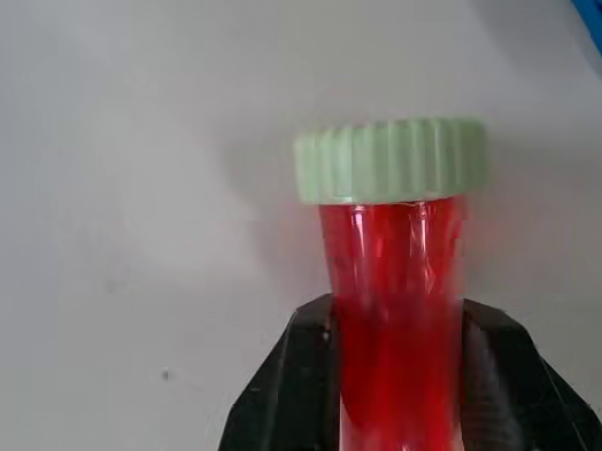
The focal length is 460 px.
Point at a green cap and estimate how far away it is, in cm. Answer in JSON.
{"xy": [418, 160], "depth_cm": 7.3}
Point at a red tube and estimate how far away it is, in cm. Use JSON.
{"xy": [391, 253], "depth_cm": 7.9}
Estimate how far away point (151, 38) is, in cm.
9.4
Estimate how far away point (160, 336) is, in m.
0.11
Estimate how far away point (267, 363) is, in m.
0.07
